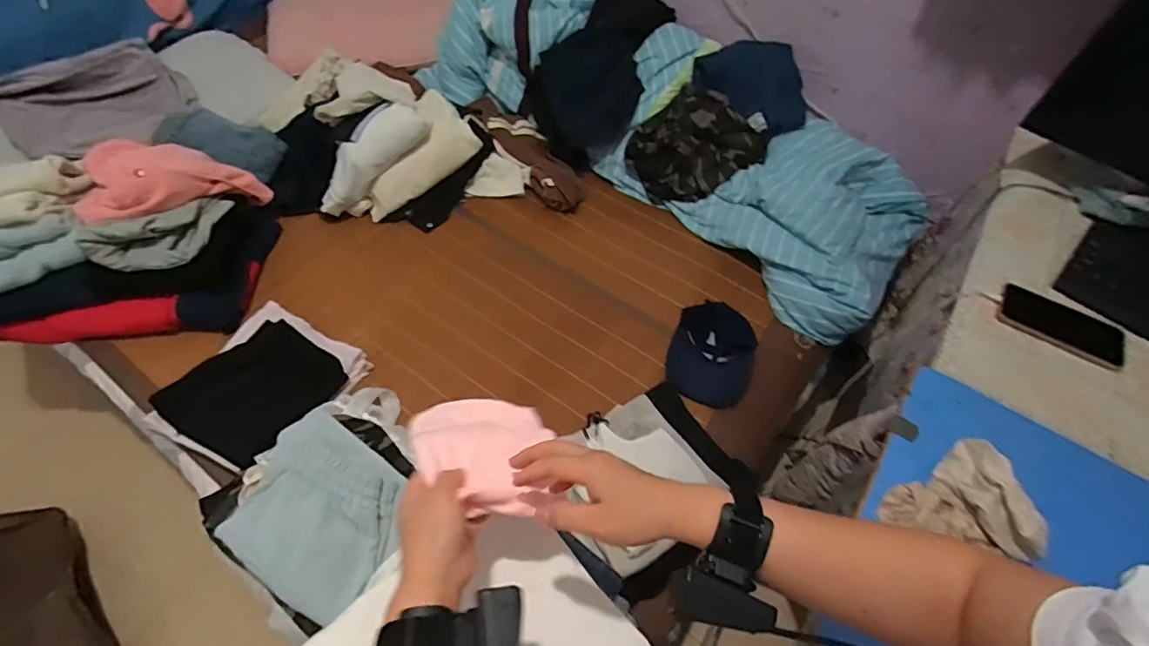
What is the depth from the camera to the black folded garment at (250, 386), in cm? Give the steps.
Opposite edges: (188, 439), (309, 340)
Real size across the view ≈ 28.8 cm
Size in the image = √((309 − 188)² + (439 − 340)²) = 156 px
Focal length ≈ 520 px
Distance = focal length × real size ÷ size in the image = 520 × 28.8 ÷ 156 = 96.0 cm
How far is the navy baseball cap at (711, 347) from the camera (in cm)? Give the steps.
Opposite edges: (712, 300), (712, 408)
Real size across the view ≈ 22.5 cm
Size in the image = 408 − 300 = 108 px
Distance = focal length × real size ÷ size in the image = 520 × 22.5 ÷ 108 = 108.3 cm
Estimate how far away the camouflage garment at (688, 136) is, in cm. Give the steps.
Opposite edges: (650, 199), (765, 124)
Real size across the view ≈ 33.2 cm
Size in the image = √((765 − 650)² + (199 − 124)²) = 137 px
Distance = focal length × real size ÷ size in the image = 520 × 33.2 ÷ 137 = 126.0 cm
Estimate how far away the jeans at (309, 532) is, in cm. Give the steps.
Opposite edges: (392, 441), (264, 588)
Real size across the view ≈ 26.7 cm
Size in the image = √((392 − 264)² + (588 − 441)²) = 195 px
Distance = focal length × real size ÷ size in the image = 520 × 26.7 ÷ 195 = 71.2 cm
